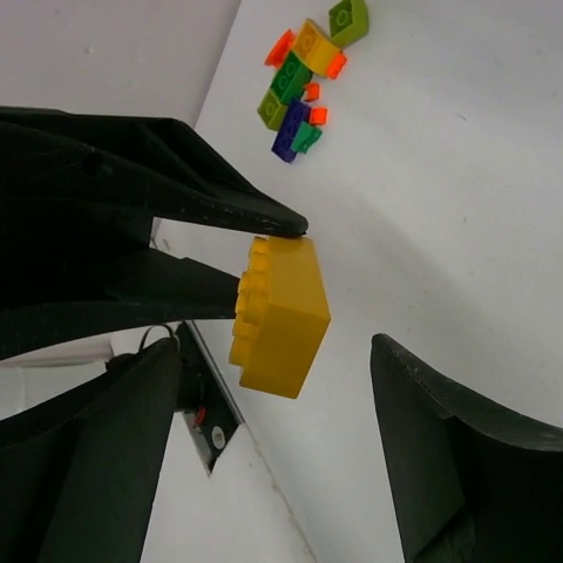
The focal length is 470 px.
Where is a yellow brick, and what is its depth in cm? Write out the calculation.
Location: (282, 323)
Endpoints: (236, 308), (329, 322)
Size in pixels = sqrt((329 - 236)^2 + (322 - 308)^2) = 94 px
True size ≈ 2.9 cm
Distance from the camera = focal length * true size / size in pixels = 470 * 2.9 / 94 = 14.5 cm
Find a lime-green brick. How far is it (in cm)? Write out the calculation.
Location: (350, 17)
Endpoints: (329, 25), (367, 22)
Size in pixels = sqrt((367 - 329)^2 + (25 - 22)^2) = 38 px
True size ≈ 3.7 cm
Distance from the camera = focal length * true size / size in pixels = 470 * 3.7 / 38 = 45.8 cm
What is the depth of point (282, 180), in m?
0.531
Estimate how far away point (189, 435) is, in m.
0.693
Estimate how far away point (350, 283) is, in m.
0.447
